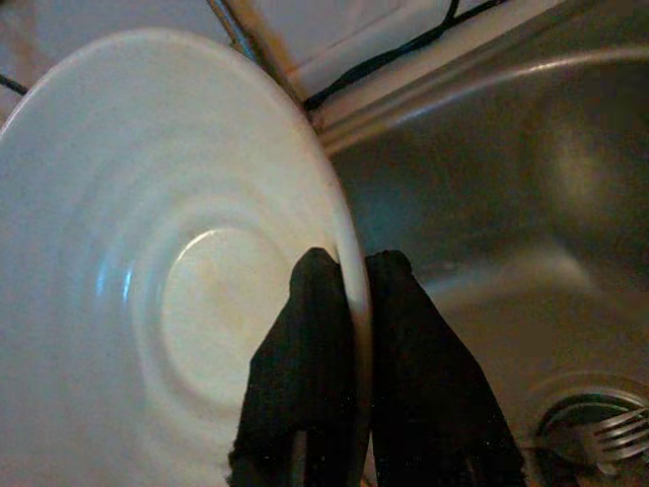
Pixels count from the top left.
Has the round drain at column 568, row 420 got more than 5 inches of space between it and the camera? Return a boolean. True
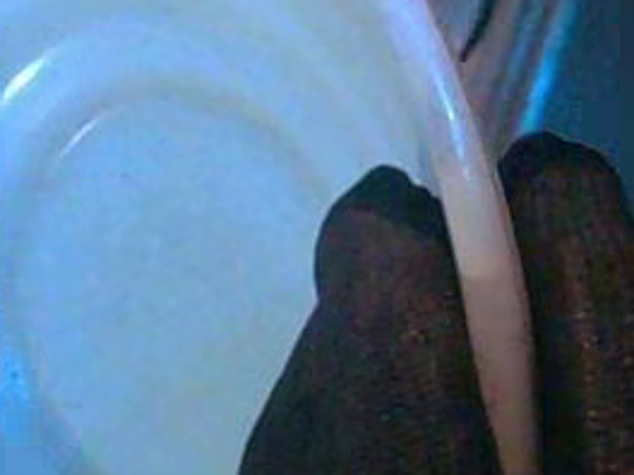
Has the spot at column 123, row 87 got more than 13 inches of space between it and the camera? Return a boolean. False
